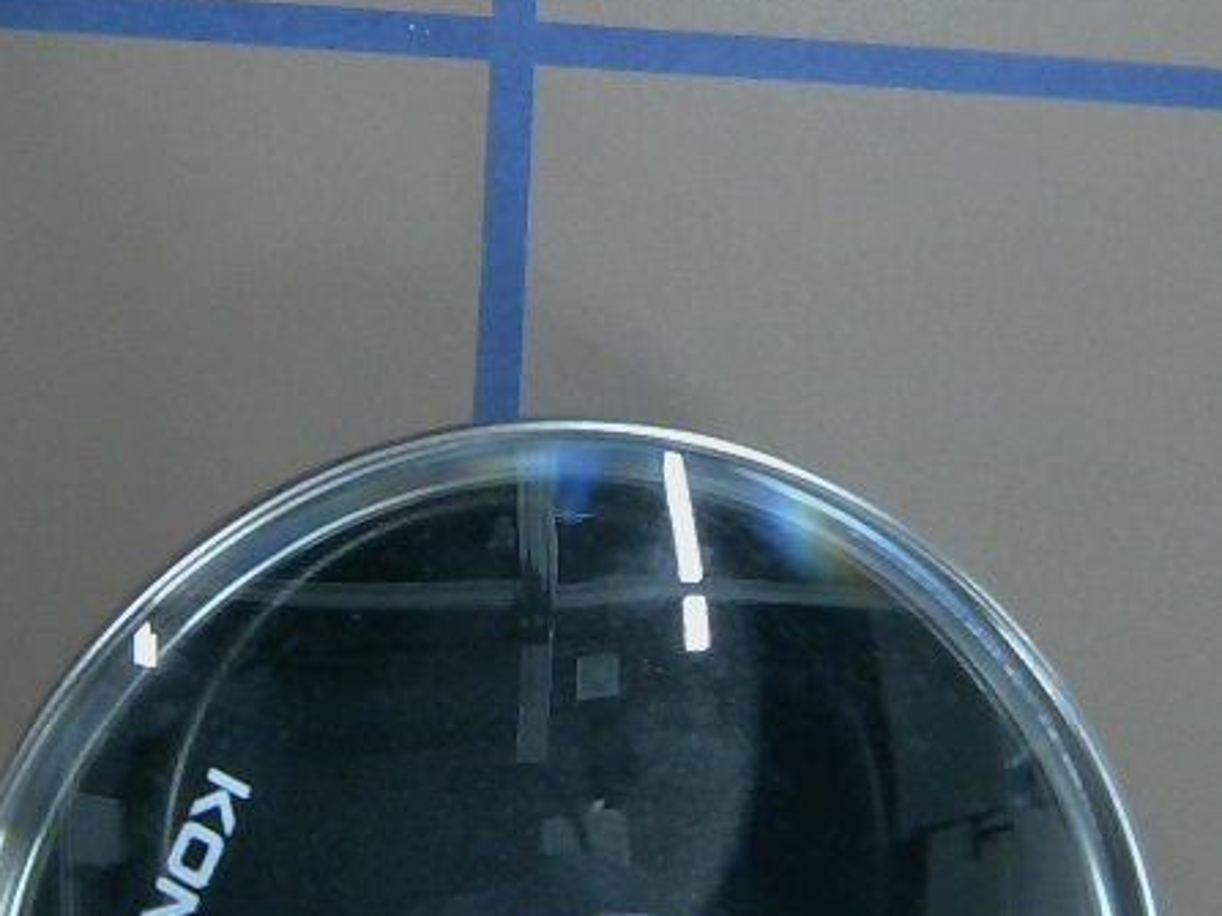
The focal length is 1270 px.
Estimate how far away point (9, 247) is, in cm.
27.0
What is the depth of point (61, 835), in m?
0.195
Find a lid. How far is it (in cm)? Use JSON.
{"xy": [222, 838], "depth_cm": 20.4}
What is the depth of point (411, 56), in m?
0.281
